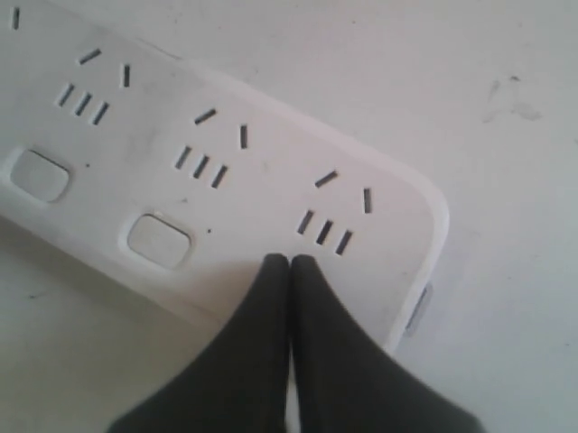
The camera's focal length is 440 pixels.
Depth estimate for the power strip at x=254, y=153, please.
Roughly 0.129 m from the viewpoint.

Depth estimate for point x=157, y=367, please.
Roughly 0.130 m from the viewpoint.

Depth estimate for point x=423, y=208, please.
Roughly 0.127 m from the viewpoint.

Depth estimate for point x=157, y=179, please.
Roughly 0.128 m from the viewpoint.

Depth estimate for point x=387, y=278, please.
Roughly 0.123 m from the viewpoint.

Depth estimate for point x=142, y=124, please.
Roughly 0.131 m from the viewpoint.

